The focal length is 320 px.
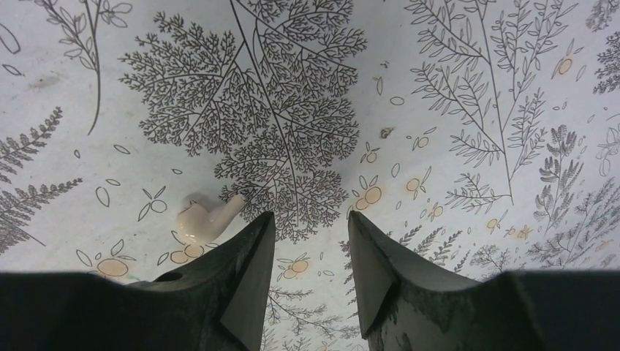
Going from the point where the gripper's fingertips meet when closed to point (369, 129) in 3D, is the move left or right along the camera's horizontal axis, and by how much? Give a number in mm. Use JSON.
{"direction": "right", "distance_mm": 27}

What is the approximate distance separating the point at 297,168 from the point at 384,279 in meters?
0.082

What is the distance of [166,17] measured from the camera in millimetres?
100

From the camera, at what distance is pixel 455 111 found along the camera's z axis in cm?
15.5

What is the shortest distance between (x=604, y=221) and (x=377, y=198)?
0.239 metres

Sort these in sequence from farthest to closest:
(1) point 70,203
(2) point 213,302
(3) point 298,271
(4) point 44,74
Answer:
(3) point 298,271
(1) point 70,203
(4) point 44,74
(2) point 213,302

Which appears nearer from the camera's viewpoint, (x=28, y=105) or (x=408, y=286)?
(x=408, y=286)

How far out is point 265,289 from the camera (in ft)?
0.392

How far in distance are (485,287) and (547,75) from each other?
6.80 inches

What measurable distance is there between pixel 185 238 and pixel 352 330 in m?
0.161

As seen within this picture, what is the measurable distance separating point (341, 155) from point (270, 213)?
0.043 meters

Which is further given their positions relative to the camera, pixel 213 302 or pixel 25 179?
pixel 25 179

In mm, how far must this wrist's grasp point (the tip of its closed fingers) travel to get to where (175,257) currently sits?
70

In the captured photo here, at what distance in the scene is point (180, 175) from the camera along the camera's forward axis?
0.431 ft

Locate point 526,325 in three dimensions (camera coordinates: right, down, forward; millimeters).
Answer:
(21, 14, 30)

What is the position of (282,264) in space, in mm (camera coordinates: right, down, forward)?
(-17, 49, 180)

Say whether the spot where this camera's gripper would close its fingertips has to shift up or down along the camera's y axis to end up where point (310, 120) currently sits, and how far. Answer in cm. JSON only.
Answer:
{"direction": "up", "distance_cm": 4.3}

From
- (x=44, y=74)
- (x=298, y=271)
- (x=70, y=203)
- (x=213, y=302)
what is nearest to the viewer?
(x=213, y=302)

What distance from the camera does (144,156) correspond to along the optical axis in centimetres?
12.3

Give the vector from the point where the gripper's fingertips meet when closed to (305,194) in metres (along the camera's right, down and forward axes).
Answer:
(-0.003, -0.010, 0.007)

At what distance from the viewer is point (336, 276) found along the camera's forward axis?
0.660 ft

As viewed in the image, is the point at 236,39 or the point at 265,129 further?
the point at 265,129

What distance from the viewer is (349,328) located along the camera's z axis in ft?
0.798

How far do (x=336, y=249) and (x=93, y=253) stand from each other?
12.2cm

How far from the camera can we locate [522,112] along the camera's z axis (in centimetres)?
17.0

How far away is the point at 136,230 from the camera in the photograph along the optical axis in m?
0.140

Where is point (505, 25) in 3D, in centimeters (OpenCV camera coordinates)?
(8.5, -6.8, 13.7)
